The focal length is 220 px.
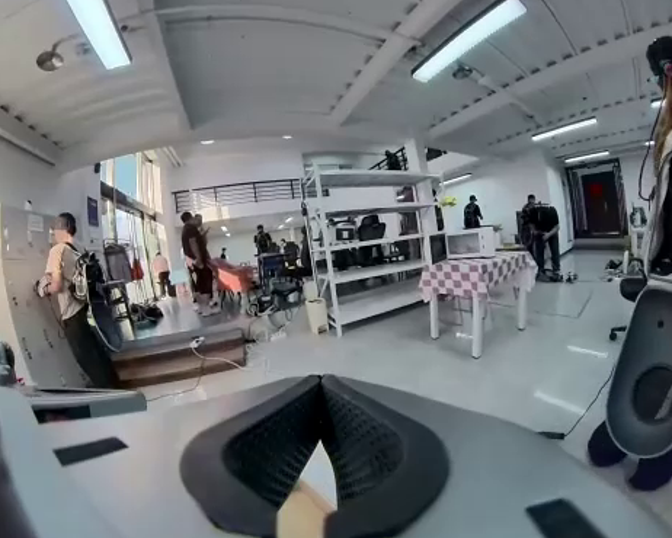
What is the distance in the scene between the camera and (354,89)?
210.3 cm

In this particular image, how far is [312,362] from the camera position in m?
1.858

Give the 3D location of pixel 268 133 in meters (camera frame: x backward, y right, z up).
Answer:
(-2.459, -0.840, 1.734)

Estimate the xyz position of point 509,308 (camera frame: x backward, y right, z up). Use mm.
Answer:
(-2273, 2119, -473)

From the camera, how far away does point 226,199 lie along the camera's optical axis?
6.612 m

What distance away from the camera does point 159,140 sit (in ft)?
6.132

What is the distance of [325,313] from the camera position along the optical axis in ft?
8.266

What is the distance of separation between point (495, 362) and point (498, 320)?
2.873 feet

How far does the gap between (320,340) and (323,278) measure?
2.506ft

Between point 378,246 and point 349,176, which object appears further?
point 378,246

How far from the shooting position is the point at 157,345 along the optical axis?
197.9 cm

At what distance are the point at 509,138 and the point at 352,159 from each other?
551.4 cm

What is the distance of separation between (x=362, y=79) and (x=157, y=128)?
7.723 feet

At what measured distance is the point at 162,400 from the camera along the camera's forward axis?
4.318ft

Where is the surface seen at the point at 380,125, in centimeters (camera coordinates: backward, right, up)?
(-303.9, 70.2, 221.5)

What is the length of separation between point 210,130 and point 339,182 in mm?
1702

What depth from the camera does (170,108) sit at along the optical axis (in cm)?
171.9

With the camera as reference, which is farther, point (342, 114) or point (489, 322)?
point (342, 114)

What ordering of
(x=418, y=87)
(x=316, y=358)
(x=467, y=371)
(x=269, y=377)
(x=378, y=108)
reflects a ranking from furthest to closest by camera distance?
1. (x=378, y=108)
2. (x=418, y=87)
3. (x=316, y=358)
4. (x=269, y=377)
5. (x=467, y=371)

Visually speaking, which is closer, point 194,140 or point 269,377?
point 269,377

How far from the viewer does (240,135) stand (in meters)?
2.369

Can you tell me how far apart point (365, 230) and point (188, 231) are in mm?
2588

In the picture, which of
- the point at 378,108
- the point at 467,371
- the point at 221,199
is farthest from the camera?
the point at 221,199
